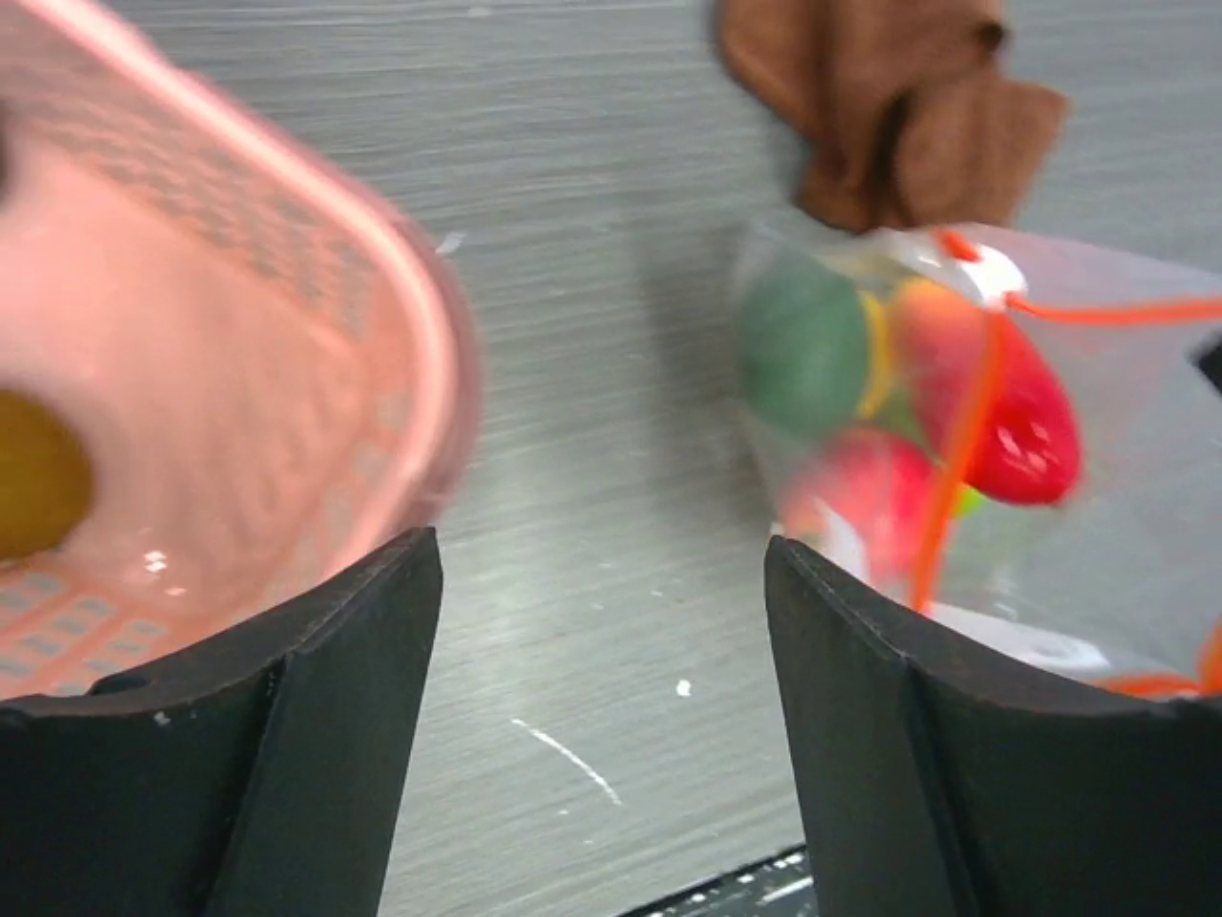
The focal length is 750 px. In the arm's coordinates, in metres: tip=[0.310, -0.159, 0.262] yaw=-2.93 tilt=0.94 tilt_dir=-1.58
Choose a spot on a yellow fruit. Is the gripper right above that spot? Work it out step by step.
Yellow fruit: at (44, 463)
Where the gripper would land: (466, 504)
Error right in the picture ≈ -0.169 m
Error up in the picture ≈ 0.018 m
Picture right, in the arm's axes = (cos(yaw), sin(yaw)) = (cos(-2.93), sin(-2.93)) = (-0.978, -0.210)
Picture up, in the arm's axes = (-sin(yaw), cos(yaw)) = (0.210, -0.978)
Move = error right * picture right + error up * picture up = -0.169 * (-0.978, -0.210) + 0.018 * (0.210, -0.978) = (0.169, 0.018) m
Goal = tip + move = (0.310, -0.159) + (0.169, 0.018) = (0.479, -0.141) m
Length of the move = sqrt(0.169^2 + 0.018^2) = 0.170 m
Lined up (within 0.02 m)? 0.170 >= 0.02, so no
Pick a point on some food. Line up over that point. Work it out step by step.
Food: at (1051, 469)
Where the gripper would land: (466, 504)
Error right in the picture ≈ 0.210 m
Error up in the picture ≈ 0.018 m
Picture right, in the arm's axes = (cos(yaw), sin(yaw)) = (cos(-2.93), sin(-2.93)) = (-0.978, -0.210)
Picture up, in the arm's axes = (-sin(yaw), cos(yaw)) = (0.210, -0.978)
Move = error right * picture right + error up * picture up = 0.210 * (-0.978, -0.210) + 0.018 * (0.210, -0.978) = (-0.202, -0.062) m
Goal = tip + move = (0.310, -0.159) + (-0.202, -0.062) = (0.108, -0.221) m
Length of the move = sqrt((-0.202)^2 + (-0.062)^2) = 0.211 m
Already lined up (within 0.02 m)? 0.211 >= 0.02, so no
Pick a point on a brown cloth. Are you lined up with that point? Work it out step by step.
Brown cloth: at (913, 119)
Where the gripper would land: (466, 504)
Error right in the picture ≈ 0.222 m
Error up in the picture ≈ 0.204 m
Picture right, in the arm's axes = (cos(yaw), sin(yaw)) = (cos(-2.93), sin(-2.93)) = (-0.978, -0.210)
Picture up, in the arm's axes = (-sin(yaw), cos(yaw)) = (0.210, -0.978)
Move = error right * picture right + error up * picture up = 0.222 * (-0.978, -0.210) + 0.204 * (0.210, -0.978) = (-0.174, -0.246) m
Goal = tip + move = (0.310, -0.159) + (-0.174, -0.246) = (0.136, -0.405) m
Length of the move = sqrt((-0.174)^2 + (-0.246)^2) = 0.301 m
Lined up (within 0.02 m)? 0.301 >= 0.02, so no
